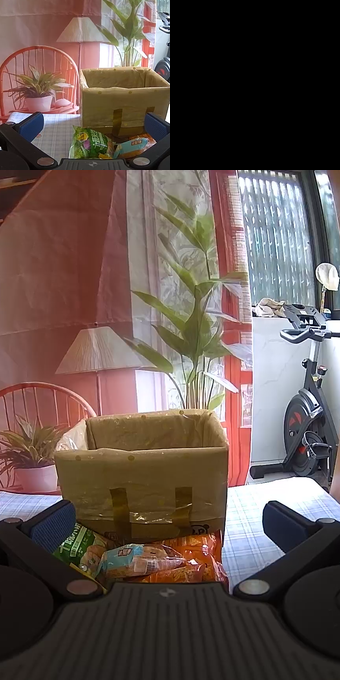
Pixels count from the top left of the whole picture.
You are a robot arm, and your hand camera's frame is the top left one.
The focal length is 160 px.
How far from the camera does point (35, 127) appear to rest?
123mm

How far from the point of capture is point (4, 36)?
62.5 centimetres

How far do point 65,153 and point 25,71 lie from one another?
0.414 metres

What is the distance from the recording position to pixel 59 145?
0.548 metres

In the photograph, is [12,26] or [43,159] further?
[12,26]

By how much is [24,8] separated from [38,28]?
0.117m

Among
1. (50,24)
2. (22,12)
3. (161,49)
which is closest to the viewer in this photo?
(22,12)

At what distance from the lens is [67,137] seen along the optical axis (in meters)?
0.589

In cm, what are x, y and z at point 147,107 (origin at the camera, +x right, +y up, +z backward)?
(19.9, -7.3, -49.2)

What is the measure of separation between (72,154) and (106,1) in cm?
69.8

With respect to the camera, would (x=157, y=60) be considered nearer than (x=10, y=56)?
No

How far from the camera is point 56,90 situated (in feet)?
2.658

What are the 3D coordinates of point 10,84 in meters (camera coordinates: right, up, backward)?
(-0.352, 0.001, -0.709)

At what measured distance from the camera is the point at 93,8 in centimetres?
72.1

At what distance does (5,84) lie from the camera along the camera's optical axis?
0.702 meters

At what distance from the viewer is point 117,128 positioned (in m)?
0.516

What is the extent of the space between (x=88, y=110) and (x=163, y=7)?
206.7 cm
